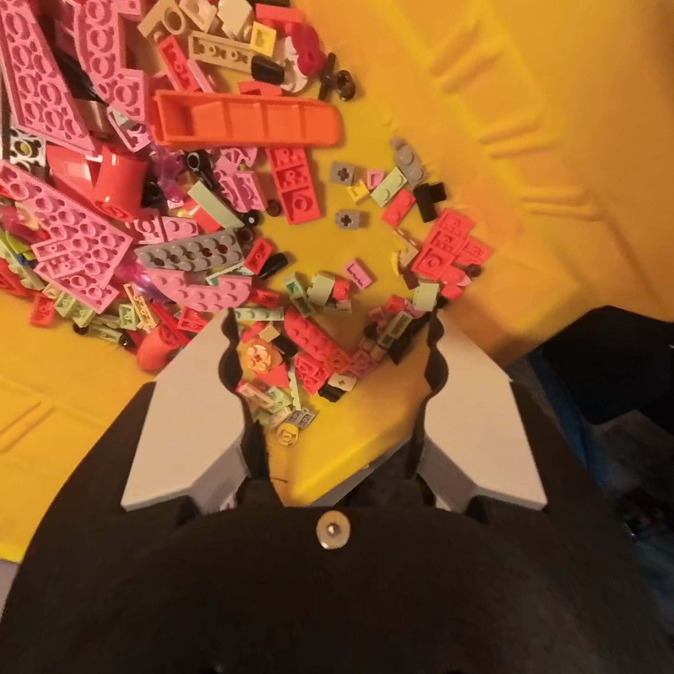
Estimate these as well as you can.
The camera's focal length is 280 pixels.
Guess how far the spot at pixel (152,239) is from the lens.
About 138 mm.
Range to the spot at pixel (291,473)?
About 188 mm.
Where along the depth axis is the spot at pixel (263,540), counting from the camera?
About 49 mm.
